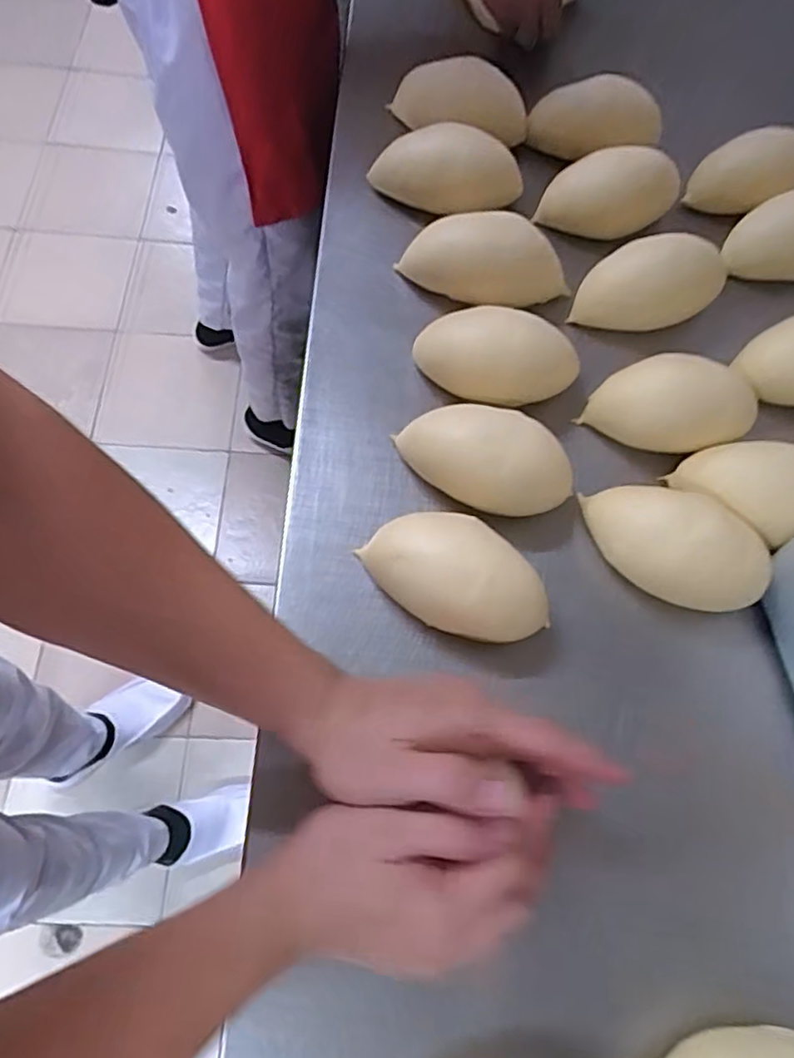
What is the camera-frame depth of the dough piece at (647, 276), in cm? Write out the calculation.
Edge pixels: (569, 314), (727, 274)
Physical size parallel to the image plane ≈ 13.6 cm
Apparent size = √((727 - 569)² + (314 - 274)²) = 163 px
Focal length ≈ 640 px
Depth = focal length · physical size / apparent size = 640 · 13.6 / 163 = 53.4 cm
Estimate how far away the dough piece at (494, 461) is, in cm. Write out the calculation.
Edge pixels: (393, 442), (572, 472)
Physical size parallel to the image plane ≈ 13.1 cm
Apparent size = √((572 - 393)² + (472 - 442)²) = 181 px
Depth = focal length · physical size / apparent size = 640 · 13.1 / 181 = 46.3 cm
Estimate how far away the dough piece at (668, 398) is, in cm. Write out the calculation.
Edge pixels: (581, 413), (758, 413)
Physical size parallel to the image plane ≈ 13.6 cm
Apparent size = 758 - 581 = 177 px
Depth = focal length · physical size / apparent size = 640 · 13.6 / 177 = 49.2 cm
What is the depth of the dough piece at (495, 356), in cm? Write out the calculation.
Edge pixels: (413, 342), (579, 372)
Physical size parallel to the image plane ≈ 13.1 cm
Apparent size = √((579 - 413)² + (372 - 342)²) = 169 px
Depth = focal length · physical size / apparent size = 640 · 13.1 / 169 = 49.6 cm
